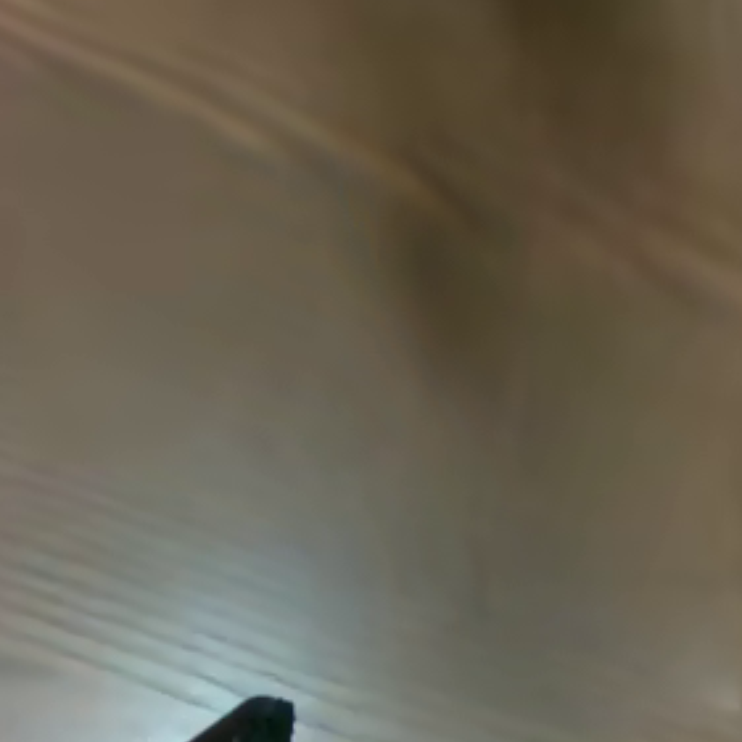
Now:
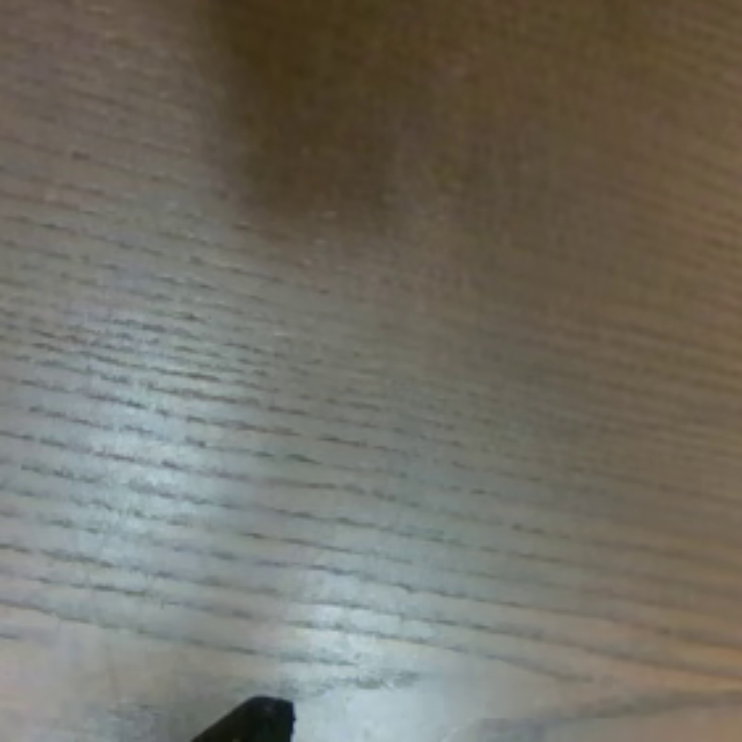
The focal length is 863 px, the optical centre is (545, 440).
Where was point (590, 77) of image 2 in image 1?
[583, 360]
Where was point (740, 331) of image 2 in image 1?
[683, 524]
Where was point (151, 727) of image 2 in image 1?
out of view
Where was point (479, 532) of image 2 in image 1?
[498, 655]
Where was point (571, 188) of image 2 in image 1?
[570, 423]
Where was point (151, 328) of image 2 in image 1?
[305, 490]
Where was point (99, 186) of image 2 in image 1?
[293, 403]
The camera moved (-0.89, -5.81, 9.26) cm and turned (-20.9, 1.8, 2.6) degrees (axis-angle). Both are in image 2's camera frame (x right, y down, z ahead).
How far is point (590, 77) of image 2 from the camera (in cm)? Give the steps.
In image 1: (583, 360)
Lens distortion: small
With the camera's turn undone = (583, 360) rotated by (20.9, -1.8, -2.6) degrees = (546, 14)
Disparity in y = 14 − 77 = -63 px
Pixels from centre = 14 − 440 = -426 px
Depth = (focal length × move down − pixels from centre × move ahead) ÷ disparity = (863 × (-5.81) − (-426) × 9.26) ÷ (-63) = (-5014.03 − (-3944.76)) ÷ (-63) = -1069.27 ÷ (-63) = 17.0 cm
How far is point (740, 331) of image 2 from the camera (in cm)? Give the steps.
In image 1: (683, 524)
Lens distortion: small
With the camera's turn undone = (683, 524) rotated by (20.9, -1.8, -2.6) degrees = (656, 198)
Disparity in y = 198 − 331 = -133 px
Pixels from centre = 198 − 440 = -242 px
Depth = (focal length × move down − pixels from centre × move ahead) ÷ disparity = (863 × (-5.81) − (-242) × 9.26) ÷ (-133) = (-5014.03 − (-2240.92)) ÷ (-133) = -2773.11 ÷ (-133) = 20.9 cm
